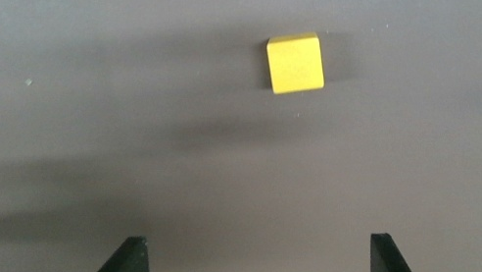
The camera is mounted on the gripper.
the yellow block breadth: 5.0 cm
